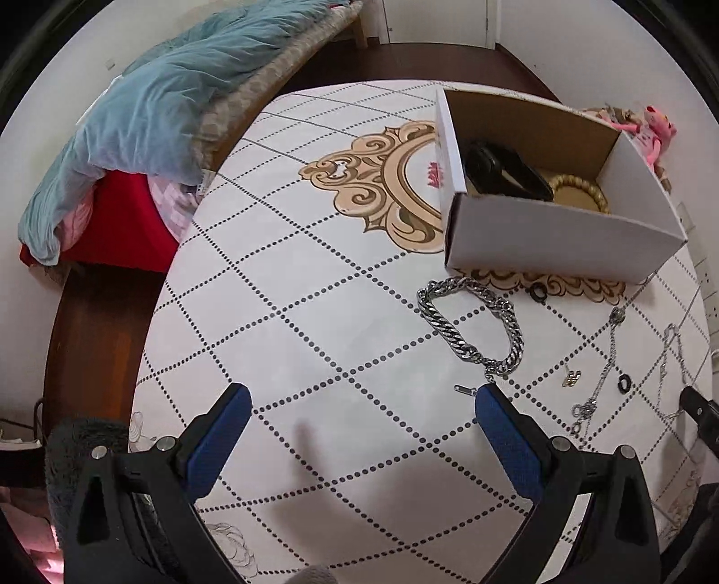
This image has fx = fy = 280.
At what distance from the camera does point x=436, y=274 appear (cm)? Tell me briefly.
17.5 cm or so.
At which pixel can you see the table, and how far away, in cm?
x=314, y=292, 18.4 cm
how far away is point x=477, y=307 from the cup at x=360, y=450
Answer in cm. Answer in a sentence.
I can't spot any cup.
